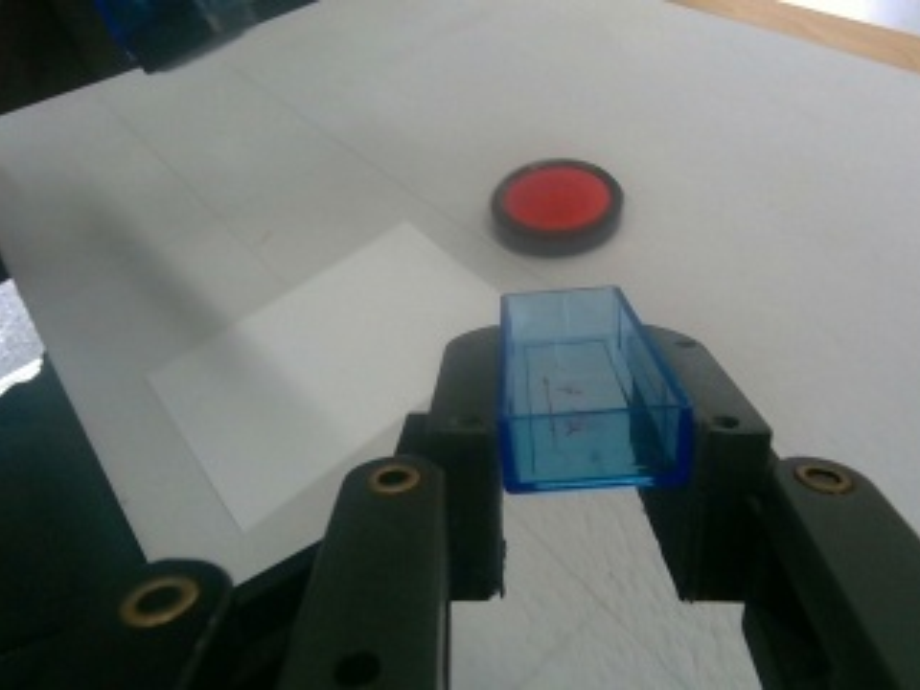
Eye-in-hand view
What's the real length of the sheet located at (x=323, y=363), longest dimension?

147 mm.

